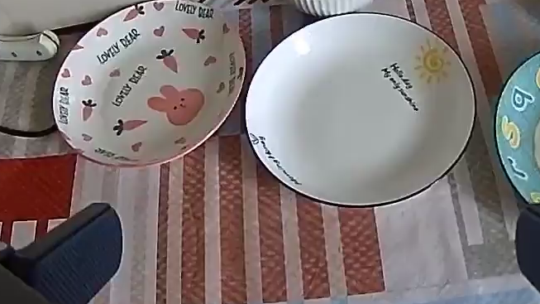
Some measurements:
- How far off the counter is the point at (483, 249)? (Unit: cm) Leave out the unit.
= 0.0
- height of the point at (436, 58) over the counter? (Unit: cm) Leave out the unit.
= 1.8
